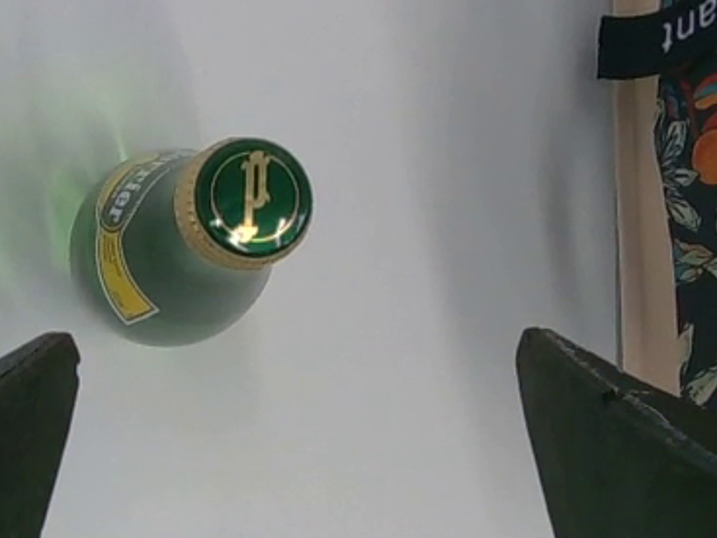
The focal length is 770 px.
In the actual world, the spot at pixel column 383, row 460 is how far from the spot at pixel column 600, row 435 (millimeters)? 261
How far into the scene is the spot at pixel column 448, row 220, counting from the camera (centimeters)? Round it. 38
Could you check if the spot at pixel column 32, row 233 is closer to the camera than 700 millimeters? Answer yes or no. Yes.
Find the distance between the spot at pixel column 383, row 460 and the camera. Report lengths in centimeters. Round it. 36
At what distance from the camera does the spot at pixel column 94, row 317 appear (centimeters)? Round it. 32
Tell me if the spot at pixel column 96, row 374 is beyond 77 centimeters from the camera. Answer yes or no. No.
